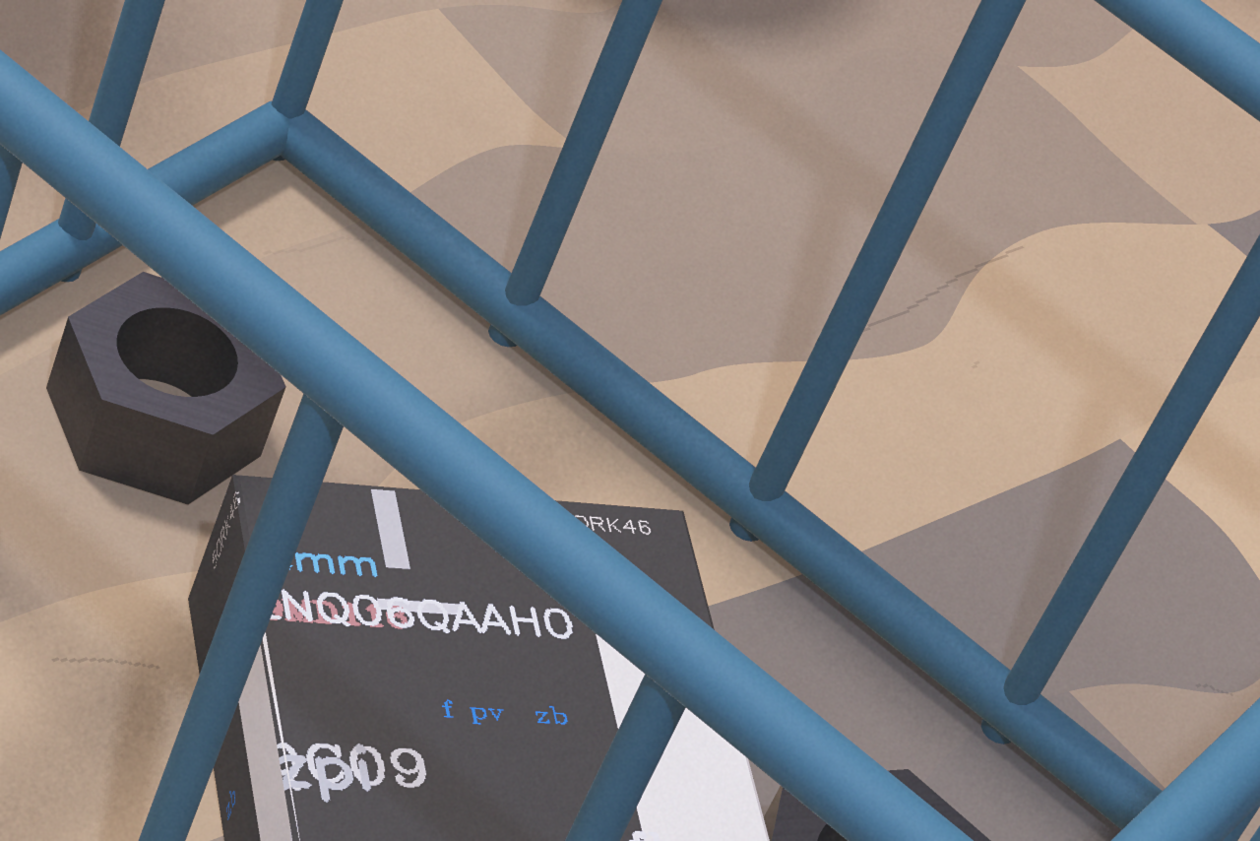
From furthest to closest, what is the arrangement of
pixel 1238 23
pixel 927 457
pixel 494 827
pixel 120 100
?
pixel 1238 23 > pixel 927 457 > pixel 120 100 > pixel 494 827

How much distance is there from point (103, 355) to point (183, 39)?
106 millimetres

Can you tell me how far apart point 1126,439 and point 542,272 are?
0.120 metres

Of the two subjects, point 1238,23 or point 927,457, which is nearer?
point 927,457

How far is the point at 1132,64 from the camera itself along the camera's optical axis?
2.766 ft

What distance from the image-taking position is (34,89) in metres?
0.517

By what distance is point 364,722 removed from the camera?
0.610 m

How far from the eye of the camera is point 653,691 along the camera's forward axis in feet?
1.610

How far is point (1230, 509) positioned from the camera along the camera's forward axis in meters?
0.755

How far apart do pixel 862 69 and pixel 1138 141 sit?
5.8 cm

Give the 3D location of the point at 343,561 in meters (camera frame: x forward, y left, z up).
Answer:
(0.632, 0.044, -0.022)

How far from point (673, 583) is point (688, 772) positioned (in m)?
0.039

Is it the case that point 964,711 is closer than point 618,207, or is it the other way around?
point 964,711

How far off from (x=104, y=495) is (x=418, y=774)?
9.2 cm

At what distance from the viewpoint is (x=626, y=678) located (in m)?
0.633

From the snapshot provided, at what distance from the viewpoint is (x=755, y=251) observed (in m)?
0.764

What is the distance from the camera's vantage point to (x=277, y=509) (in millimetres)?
517

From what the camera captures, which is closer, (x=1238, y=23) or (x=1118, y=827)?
(x=1118, y=827)

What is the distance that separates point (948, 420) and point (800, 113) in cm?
8.1

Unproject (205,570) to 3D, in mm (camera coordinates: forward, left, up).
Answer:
(649, 67, -24)

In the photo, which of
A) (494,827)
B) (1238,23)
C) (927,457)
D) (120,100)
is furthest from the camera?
(1238,23)

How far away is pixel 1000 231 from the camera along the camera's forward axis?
31.14 inches

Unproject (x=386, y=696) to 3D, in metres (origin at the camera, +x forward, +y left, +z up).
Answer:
(0.615, 0.036, -0.041)
